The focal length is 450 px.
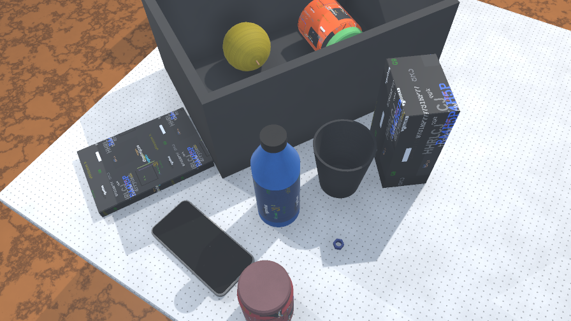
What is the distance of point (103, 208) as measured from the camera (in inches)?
24.73

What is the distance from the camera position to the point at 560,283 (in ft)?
1.874

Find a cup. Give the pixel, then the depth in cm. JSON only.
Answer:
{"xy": [343, 153], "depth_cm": 65.2}

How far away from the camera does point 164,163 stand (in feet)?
2.189

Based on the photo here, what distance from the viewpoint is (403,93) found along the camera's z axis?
531mm

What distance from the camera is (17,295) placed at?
1.421m

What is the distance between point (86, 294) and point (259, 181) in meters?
1.141

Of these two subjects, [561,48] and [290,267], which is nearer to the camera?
[290,267]

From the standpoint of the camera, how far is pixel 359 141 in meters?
0.618

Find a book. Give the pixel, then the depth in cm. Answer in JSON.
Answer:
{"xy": [143, 161], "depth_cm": 67.0}

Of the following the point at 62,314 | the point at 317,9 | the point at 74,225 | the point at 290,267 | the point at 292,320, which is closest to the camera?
the point at 292,320

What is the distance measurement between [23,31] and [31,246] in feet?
3.730

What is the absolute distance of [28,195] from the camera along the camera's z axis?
65.9cm

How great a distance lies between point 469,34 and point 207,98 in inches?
21.47

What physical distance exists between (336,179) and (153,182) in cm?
26.6

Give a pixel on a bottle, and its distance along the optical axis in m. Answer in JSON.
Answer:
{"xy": [276, 178], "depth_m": 0.516}

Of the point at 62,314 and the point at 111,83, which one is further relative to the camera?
the point at 111,83

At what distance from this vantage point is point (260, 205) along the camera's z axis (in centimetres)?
58.9

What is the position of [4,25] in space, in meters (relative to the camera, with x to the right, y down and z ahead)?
(-1.334, -0.643, 2.129)

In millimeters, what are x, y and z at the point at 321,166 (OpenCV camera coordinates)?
(47, 8, 580)

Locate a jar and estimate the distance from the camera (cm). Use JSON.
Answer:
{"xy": [326, 23], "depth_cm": 72.9}
